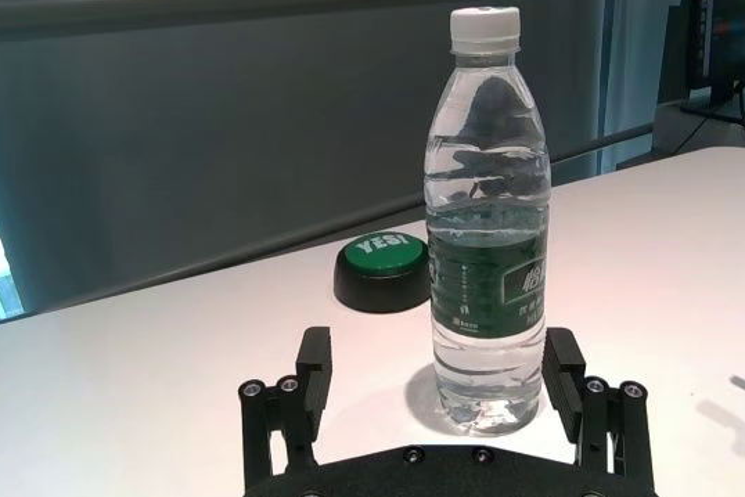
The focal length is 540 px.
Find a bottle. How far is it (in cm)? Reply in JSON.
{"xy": [486, 224], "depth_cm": 25.6}
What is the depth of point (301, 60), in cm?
96.9
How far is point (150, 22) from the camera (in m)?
0.617
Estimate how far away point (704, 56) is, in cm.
93.2
